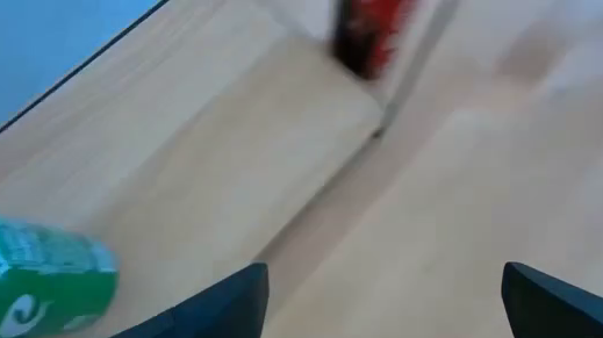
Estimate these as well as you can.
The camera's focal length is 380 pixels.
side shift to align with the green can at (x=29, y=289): Left by 156 mm
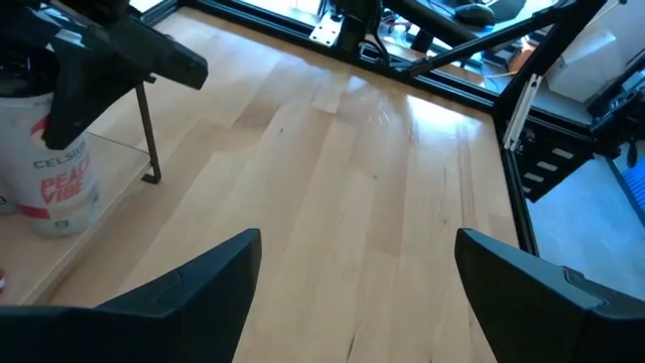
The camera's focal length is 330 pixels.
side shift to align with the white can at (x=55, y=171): Left by 216 mm
